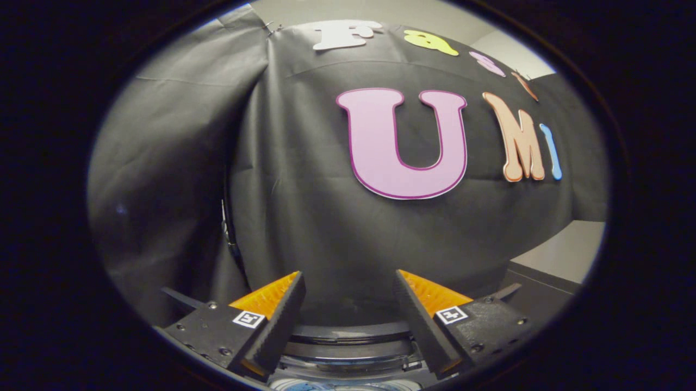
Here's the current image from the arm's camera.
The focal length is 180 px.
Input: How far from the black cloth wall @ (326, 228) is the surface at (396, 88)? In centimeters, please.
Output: 40.5 centimeters
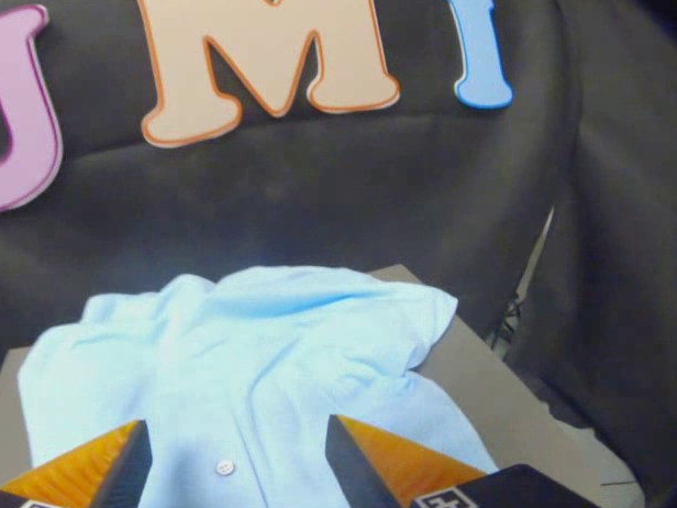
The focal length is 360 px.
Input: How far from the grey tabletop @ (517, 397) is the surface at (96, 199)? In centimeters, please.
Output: 48.6 centimeters
